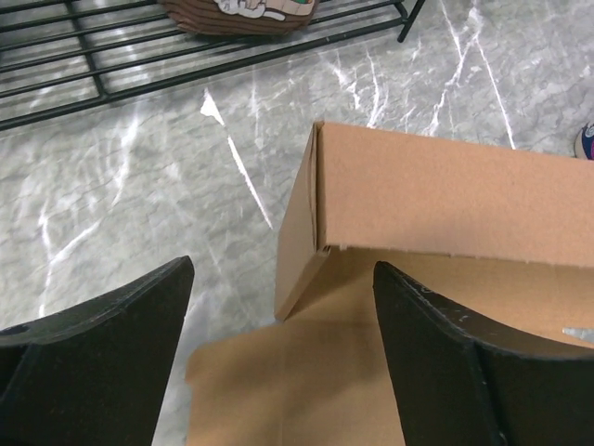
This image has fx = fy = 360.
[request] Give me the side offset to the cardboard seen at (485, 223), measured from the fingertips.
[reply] 2.7 in to the right.
